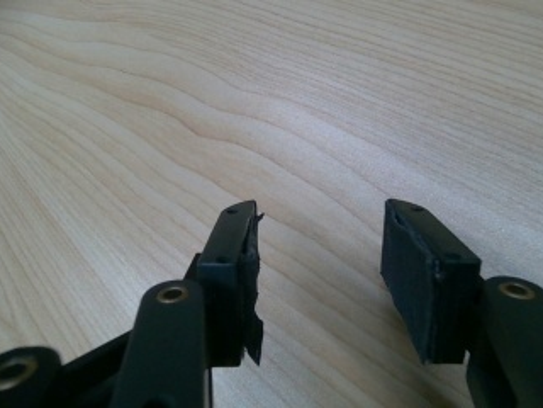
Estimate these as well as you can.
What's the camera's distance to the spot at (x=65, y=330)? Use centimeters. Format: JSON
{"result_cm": 14.3}
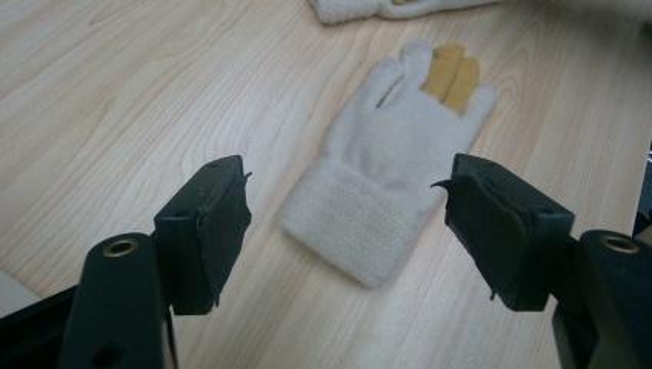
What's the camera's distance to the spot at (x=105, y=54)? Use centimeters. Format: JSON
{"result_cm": 24.3}
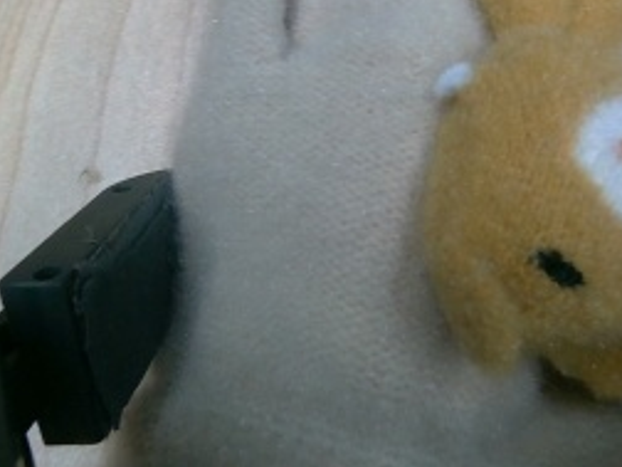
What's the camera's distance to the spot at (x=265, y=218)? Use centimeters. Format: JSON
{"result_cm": 8.0}
